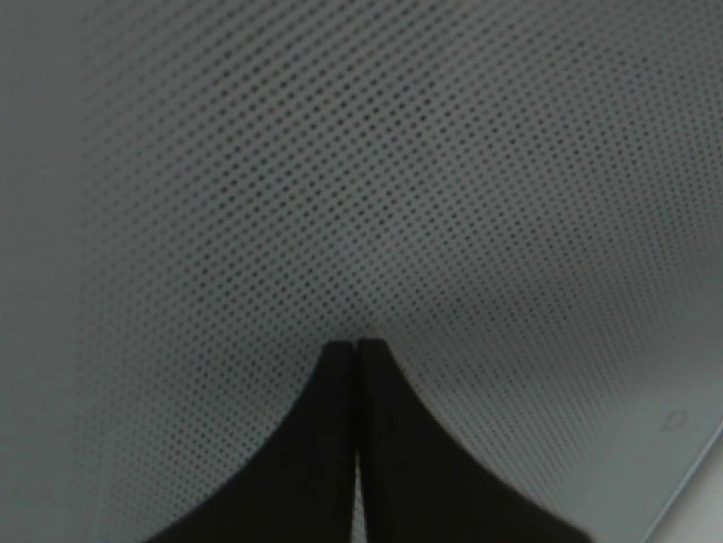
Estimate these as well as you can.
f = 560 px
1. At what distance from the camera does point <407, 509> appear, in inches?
2.5
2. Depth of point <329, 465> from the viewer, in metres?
0.074
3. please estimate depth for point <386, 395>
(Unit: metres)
0.093
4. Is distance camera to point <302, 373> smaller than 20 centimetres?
Yes.
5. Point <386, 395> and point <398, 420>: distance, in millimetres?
8
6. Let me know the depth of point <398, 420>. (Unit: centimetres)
8.6
